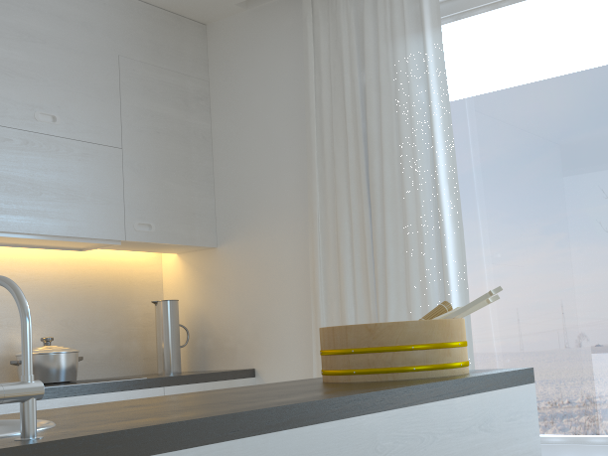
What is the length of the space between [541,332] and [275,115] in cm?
161

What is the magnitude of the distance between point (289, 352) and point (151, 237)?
821mm

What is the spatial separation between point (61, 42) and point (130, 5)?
492 mm

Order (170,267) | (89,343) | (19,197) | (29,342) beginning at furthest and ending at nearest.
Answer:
(170,267) > (89,343) > (19,197) > (29,342)

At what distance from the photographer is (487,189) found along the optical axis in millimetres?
3621

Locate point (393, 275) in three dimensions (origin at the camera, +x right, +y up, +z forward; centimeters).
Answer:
(37, -20, 363)

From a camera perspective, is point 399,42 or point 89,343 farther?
point 89,343

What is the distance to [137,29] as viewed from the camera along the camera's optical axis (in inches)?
162

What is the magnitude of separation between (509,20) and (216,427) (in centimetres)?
276

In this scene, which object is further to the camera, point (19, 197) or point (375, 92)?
point (375, 92)

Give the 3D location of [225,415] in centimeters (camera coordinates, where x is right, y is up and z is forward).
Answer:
(-12, -28, 132)

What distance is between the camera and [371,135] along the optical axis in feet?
12.3

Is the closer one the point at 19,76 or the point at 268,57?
the point at 19,76

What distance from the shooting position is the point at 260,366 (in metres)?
4.15

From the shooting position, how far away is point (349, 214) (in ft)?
12.6

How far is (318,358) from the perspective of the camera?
152 inches

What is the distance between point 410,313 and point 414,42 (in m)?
1.14

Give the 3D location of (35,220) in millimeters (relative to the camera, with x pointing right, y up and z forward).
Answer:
(-1071, 32, 3512)

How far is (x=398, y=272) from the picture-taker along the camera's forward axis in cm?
362

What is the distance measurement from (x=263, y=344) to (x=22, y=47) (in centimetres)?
170

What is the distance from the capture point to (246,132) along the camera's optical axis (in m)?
4.30

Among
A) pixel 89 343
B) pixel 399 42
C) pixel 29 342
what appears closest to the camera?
pixel 29 342

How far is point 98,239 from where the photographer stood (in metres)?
3.79
